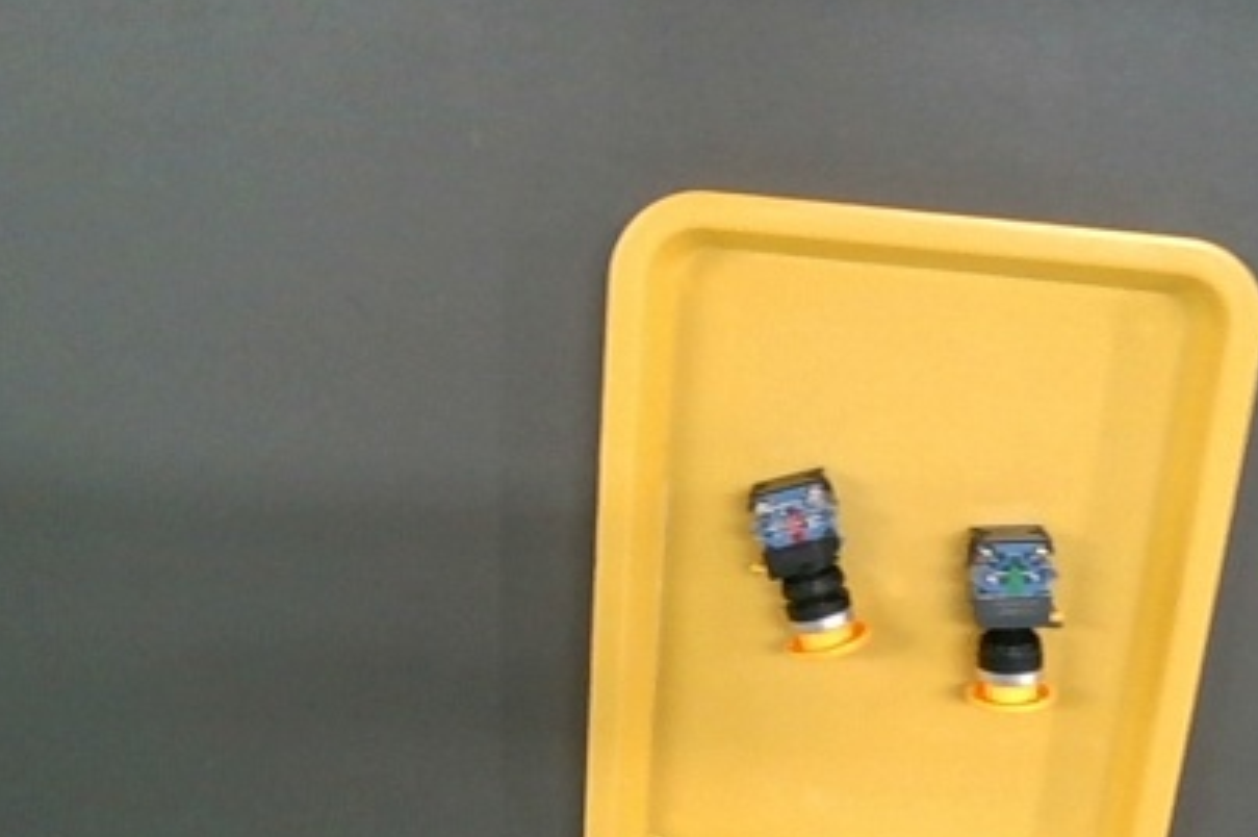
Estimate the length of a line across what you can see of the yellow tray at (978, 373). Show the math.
Real size ≈ 26.5 cm
Opposite edges: (596, 548), (1208, 607)
Size in pixels = √((1208 - 596)² + (607 - 548)²) = 615 px
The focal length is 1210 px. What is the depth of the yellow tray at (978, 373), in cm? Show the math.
Depth = focal length · real size / size in pixels = 1210 · 26.5 / 615 = 52.1 cm
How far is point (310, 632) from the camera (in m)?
0.57
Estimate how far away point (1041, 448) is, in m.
0.53
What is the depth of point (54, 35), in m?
0.50
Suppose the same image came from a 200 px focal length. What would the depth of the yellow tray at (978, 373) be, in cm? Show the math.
Depth = focal length · real size / size in pixels = 200 · 26.5 / 615 = 8.6 cm
